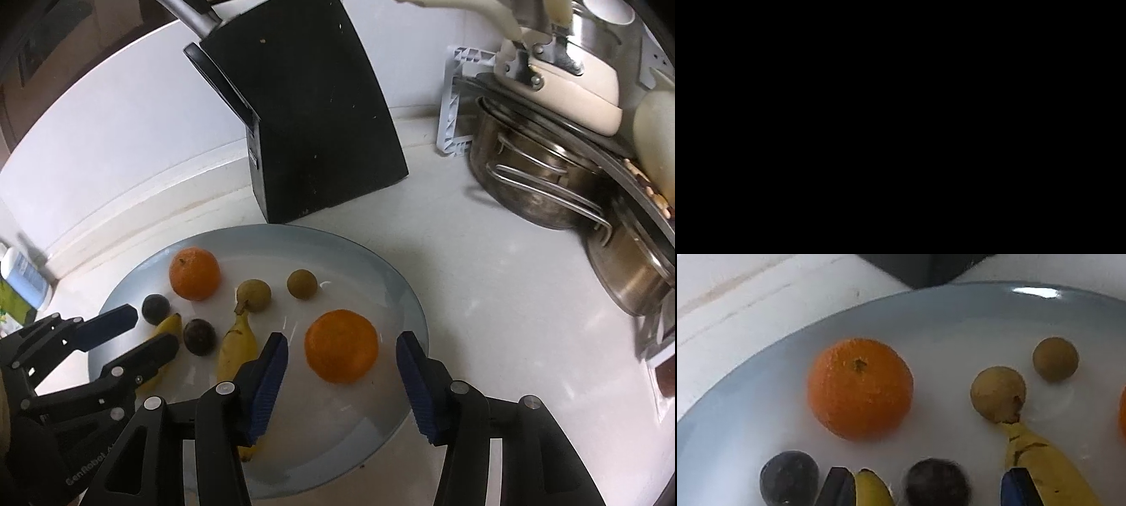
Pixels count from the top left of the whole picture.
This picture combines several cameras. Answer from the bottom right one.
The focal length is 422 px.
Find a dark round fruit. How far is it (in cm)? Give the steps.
Pixel: (936, 489)
Edge pixels: (908, 505), (967, 477)
Apparent span = sqrt((967 - 908)**2 + (505 - 477)**2) = 65 px
Real span ~ 2.6 cm
Distance from the camera = focal length * real span / apparent span = 422 * 2.6 / 65 = 16.9 cm
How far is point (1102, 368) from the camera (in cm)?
21.9
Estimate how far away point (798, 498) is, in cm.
16.1
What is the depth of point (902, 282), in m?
0.267
